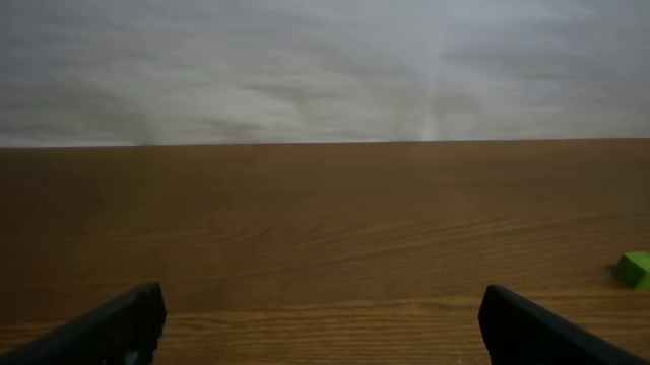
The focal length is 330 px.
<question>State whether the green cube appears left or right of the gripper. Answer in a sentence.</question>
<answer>That's right.</answer>
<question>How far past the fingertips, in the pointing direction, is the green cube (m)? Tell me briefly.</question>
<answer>Around 0.207 metres to go.</answer>
